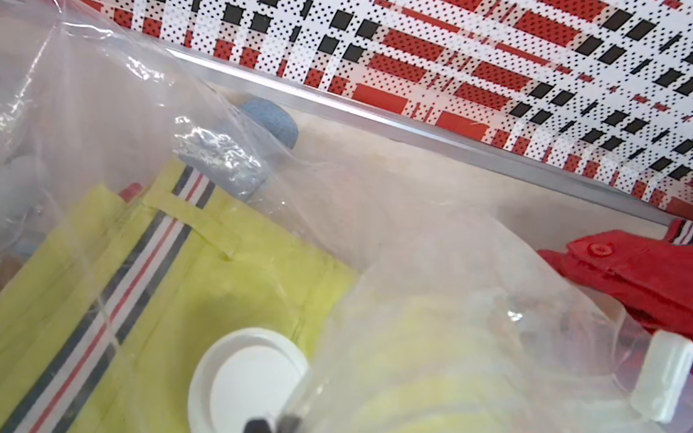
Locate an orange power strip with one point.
I'd need a view that shows the orange power strip, and this one doesn't.

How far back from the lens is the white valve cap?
I'd estimate 20.6 cm.

